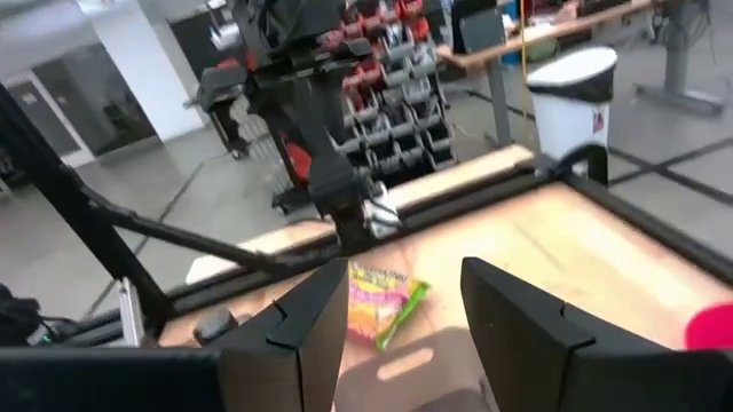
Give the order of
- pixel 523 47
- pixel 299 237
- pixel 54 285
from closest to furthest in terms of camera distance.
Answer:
1. pixel 299 237
2. pixel 523 47
3. pixel 54 285

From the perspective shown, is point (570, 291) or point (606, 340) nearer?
point (606, 340)

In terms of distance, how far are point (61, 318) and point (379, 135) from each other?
174.3 centimetres

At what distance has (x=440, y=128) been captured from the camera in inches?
89.47

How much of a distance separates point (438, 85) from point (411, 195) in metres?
1.65

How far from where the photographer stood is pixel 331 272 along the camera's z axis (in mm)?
92

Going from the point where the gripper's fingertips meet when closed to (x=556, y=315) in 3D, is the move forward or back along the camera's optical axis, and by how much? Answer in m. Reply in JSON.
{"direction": "back", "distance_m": 0.041}

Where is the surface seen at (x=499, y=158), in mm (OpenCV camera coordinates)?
(268, -102, 753)

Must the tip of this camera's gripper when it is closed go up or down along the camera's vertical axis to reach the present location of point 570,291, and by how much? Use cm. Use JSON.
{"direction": "down", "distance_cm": 8.0}

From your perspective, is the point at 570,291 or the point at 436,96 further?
the point at 436,96

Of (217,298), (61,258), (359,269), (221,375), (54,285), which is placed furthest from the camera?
(61,258)

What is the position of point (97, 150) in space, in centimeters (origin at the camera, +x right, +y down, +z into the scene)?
(-351.5, -75.6, 475.8)

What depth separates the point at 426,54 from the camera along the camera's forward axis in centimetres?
205.3

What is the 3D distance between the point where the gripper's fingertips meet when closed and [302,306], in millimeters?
43

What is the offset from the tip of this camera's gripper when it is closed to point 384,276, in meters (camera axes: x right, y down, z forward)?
(0.011, 0.075, 0.401)

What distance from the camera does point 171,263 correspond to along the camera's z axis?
263.0 cm

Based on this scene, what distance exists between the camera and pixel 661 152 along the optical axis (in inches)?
81.62

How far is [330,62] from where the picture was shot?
14.87 inches

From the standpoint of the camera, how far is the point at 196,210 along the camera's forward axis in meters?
3.35

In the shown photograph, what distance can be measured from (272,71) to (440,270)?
1.149 ft

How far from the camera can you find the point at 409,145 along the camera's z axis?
7.414ft

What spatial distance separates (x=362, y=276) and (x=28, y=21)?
5.62m

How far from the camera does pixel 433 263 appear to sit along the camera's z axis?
1.827 feet

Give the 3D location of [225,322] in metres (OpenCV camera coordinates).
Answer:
(-0.158, 0.125, 0.405)

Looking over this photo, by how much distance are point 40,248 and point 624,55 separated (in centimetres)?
583.0

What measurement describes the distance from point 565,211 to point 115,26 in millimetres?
5364

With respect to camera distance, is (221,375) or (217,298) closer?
(221,375)
